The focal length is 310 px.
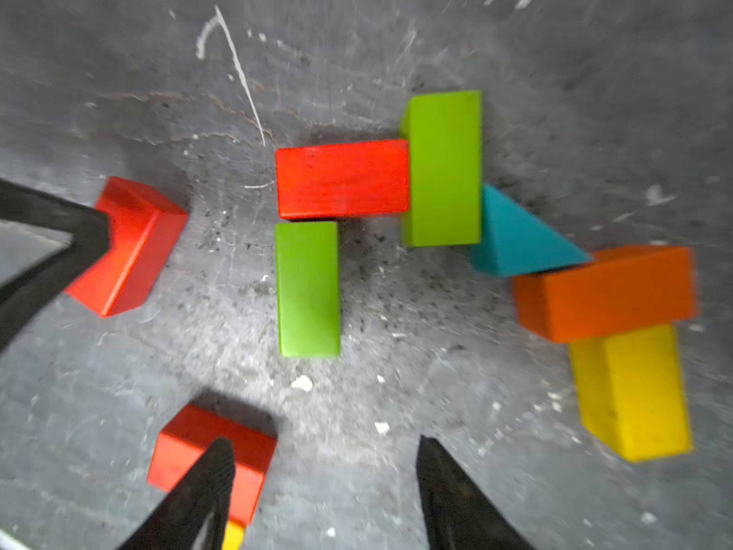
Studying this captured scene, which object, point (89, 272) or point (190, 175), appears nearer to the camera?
point (89, 272)

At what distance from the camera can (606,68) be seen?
0.541 feet

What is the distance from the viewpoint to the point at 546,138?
6.59 inches

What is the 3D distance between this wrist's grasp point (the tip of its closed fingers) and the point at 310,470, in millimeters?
109

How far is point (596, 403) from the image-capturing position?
6.55 inches

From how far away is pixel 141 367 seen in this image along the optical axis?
0.565ft

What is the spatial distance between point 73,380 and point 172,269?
0.309 ft

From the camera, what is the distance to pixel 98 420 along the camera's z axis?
0.175 metres

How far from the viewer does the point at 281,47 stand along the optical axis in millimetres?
157

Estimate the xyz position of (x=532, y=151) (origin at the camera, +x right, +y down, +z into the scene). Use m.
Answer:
(0.083, -0.059, 0.168)

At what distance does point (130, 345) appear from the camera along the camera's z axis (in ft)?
0.559

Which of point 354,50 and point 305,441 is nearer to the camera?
point 354,50

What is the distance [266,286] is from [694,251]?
0.731ft

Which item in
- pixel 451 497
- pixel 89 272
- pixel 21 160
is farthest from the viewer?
pixel 21 160

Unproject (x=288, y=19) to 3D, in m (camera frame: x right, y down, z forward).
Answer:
(-0.041, -0.123, 0.155)

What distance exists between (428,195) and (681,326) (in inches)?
6.07

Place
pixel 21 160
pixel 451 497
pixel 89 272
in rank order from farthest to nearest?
pixel 21 160 → pixel 89 272 → pixel 451 497

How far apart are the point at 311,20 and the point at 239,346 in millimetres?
168

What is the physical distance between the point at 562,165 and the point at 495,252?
65mm

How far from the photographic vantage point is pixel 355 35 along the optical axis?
0.517 feet

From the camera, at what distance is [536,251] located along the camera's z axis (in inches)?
5.64

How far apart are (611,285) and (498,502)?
12.9cm

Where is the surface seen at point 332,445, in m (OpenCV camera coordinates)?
(-0.021, 0.094, 0.182)

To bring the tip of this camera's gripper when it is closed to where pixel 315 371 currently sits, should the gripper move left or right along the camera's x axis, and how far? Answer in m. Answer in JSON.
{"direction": "left", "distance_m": 0.020}

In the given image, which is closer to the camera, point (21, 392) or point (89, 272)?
point (89, 272)

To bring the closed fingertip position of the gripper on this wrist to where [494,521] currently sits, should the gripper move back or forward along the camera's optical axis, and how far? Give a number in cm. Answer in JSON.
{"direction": "back", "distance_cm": 2.9}

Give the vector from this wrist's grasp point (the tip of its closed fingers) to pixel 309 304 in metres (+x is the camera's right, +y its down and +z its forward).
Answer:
(-0.017, -0.038, 0.048)
